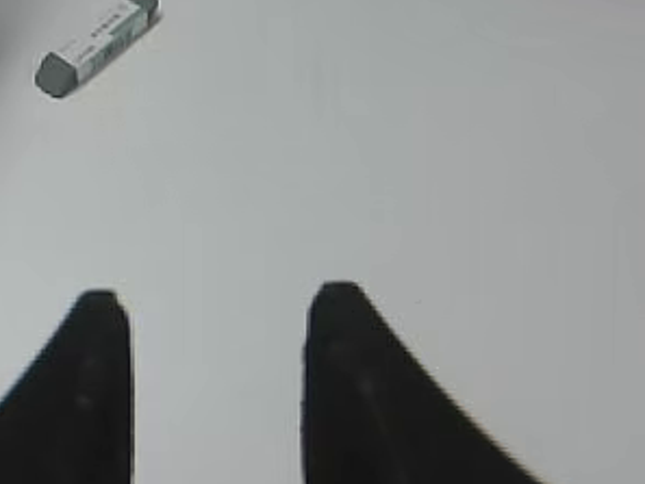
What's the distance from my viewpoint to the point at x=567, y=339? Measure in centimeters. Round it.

About 39 centimeters.

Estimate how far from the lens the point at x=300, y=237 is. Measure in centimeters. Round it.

The camera is 40 centimeters from the point at x=300, y=237.

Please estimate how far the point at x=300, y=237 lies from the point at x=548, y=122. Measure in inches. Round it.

approx 5 inches

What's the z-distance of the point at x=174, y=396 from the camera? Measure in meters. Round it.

About 0.36 meters.

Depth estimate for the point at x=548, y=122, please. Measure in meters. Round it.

Estimated at 0.45 meters.

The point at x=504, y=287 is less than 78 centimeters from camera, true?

Yes.

